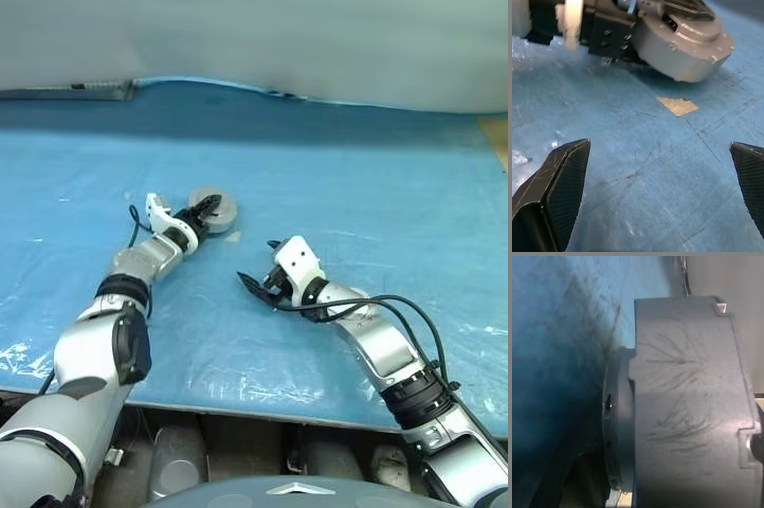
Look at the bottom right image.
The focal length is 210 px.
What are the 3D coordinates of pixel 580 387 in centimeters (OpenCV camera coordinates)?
(-2.6, 0.2, 9.5)

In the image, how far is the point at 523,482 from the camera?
2.64 inches

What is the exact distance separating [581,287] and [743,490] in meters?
0.11

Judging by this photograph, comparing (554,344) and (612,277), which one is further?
(612,277)

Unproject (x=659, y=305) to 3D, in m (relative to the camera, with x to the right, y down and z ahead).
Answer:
(0.007, -0.026, 0.071)

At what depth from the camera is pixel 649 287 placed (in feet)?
0.74

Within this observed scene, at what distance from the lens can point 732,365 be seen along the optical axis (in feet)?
0.19

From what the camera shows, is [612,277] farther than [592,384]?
Yes

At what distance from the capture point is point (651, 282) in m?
0.24

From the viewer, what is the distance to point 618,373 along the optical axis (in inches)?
3.16

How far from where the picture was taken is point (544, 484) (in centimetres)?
6.2

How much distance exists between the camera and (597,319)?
115mm

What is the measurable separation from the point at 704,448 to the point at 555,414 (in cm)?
5.4

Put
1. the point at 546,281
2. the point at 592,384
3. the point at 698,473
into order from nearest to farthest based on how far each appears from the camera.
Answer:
the point at 698,473, the point at 546,281, the point at 592,384

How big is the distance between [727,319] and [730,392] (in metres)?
0.02

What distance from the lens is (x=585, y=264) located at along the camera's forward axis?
0.358ft

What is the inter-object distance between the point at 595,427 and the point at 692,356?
0.04 m

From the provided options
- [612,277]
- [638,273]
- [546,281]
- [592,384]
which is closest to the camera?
[546,281]

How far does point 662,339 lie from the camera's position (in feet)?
0.20

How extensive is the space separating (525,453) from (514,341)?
0.119 feet

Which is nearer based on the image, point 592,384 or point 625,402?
point 625,402

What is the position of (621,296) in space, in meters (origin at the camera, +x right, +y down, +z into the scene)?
(-0.012, -0.063, 0.153)

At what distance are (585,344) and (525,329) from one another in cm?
3.5
